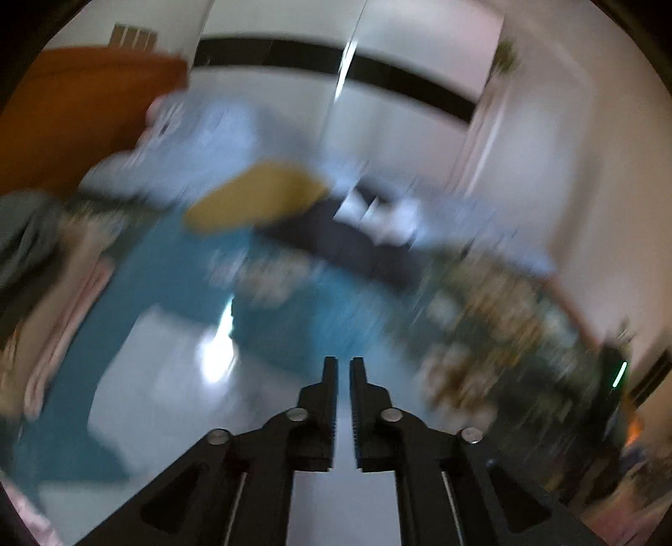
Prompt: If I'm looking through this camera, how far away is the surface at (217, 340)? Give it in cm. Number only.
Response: 32.0

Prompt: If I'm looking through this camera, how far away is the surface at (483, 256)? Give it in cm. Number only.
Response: 77.9

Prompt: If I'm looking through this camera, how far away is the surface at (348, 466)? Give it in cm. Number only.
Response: 23.2

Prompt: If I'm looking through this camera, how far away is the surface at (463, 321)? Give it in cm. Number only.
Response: 49.6

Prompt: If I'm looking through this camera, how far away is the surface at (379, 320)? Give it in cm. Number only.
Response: 43.8

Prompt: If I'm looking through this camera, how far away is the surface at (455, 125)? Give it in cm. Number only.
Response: 145.9

